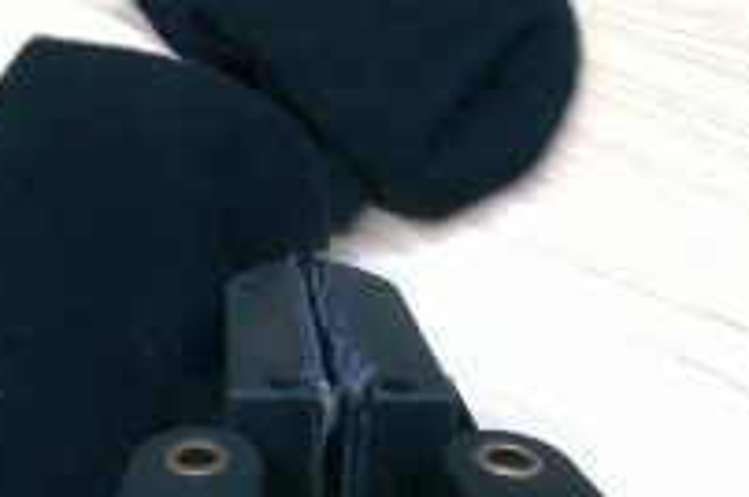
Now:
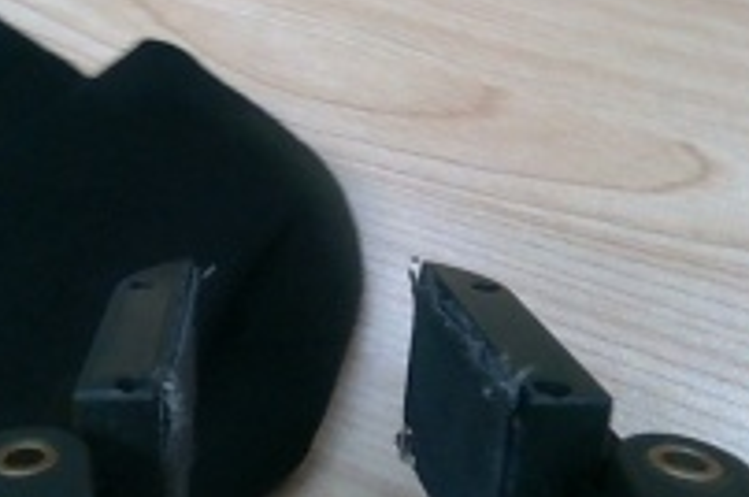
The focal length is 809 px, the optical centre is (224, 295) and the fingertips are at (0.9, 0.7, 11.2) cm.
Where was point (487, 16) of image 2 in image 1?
out of view
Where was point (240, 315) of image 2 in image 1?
[494, 70]
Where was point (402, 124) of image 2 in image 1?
out of view
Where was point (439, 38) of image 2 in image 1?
out of view
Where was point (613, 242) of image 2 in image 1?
out of view
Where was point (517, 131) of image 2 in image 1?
[685, 9]
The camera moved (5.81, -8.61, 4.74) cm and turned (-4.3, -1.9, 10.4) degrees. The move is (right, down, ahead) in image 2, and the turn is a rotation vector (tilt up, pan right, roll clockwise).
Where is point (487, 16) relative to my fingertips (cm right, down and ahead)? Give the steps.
In image 1: out of view, so can't triangulate
Depth by eye: about 18.0 cm
Right of the camera = (x - centre x) * depth / focal length = (487 - 224) * 18.0 / 809 = 5.9 cm
Down from the camera = (y - centre y) * depth / focal length = (16 - 295) * 18.0 / 809 = -6.2 cm
From the fingertips = (right, down, depth) - fingertips = (5.9, -6.2, 18.0) - (0.9, 0.7, 11.2) = (5.0, -6.9, 6.8) cm
Would closing now pinch that exact spot? no
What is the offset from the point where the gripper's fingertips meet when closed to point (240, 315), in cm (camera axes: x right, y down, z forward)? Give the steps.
In image 1: (494, 70)
Lens distortion: small
With the camera's turn undone = (494, 70) rotated by (4.3, 1.9, -10.4) degrees = (479, -49)
Disparity in y = -49 - 315 = -364 px
Pixels from centre = -49 - 295 = -344 px
Depth = (focal length * move down - pixels from centre * move ahead) / disparity = (809 * (-8.61) - (-344) * 4.74) / (-364) = (-6965.49 - (-1630.56)) / (-364) = -5334.93 / (-364) = 14.7 cm
Right of the camera = (x - centre x) * depth / focal length = (240 - 224) * 14.7 / 809 = 0.3 cm
Down from the camera = (y - centre y) * depth / focal length = (315 - 295) * 14.7 / 809 = 0.4 cm
From the fingertips = (right, down, depth) - fingertips = (0.3, 0.4, 14.7) - (0.9, 0.7, 11.2) = (-0.6, -0.3, 3.5) cm
Would closing now pinch that exact spot? no
